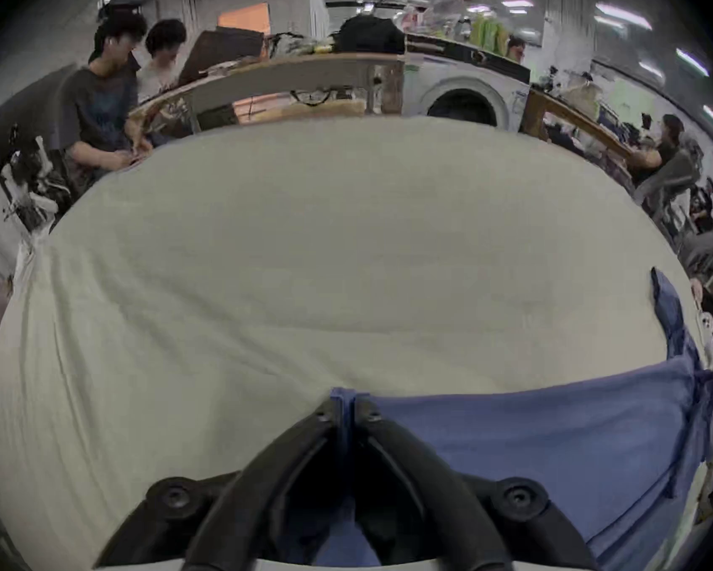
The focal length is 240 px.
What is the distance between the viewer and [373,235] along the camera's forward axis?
21.1cm

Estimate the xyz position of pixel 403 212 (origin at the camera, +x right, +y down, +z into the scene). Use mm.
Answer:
(48, -74, 234)

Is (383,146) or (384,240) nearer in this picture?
(384,240)

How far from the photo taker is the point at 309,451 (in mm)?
69

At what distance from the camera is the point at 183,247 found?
7.83 inches

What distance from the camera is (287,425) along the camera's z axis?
0.380ft

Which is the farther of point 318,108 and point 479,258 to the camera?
point 318,108

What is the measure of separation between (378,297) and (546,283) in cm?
16.9

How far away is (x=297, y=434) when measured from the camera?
77mm

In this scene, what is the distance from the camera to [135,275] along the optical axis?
175 millimetres

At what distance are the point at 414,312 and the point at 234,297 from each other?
13.3cm

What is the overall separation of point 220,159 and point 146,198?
14.6 cm

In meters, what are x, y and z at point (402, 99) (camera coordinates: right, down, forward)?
(0.194, -0.742, 0.763)

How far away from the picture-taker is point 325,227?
0.708 feet

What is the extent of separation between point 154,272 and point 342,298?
189 millimetres

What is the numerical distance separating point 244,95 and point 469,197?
912 mm

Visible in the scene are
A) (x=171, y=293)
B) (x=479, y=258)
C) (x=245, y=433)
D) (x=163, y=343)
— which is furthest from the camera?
(x=479, y=258)

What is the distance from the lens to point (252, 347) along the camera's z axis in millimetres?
143

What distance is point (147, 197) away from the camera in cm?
27.8

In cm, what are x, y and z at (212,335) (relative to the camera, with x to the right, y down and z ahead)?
(-10.0, 3.5, 14.5)

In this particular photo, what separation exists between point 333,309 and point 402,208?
0.453 ft

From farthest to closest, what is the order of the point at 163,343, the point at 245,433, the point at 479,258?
1. the point at 479,258
2. the point at 163,343
3. the point at 245,433

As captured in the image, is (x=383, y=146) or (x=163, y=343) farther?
(x=383, y=146)
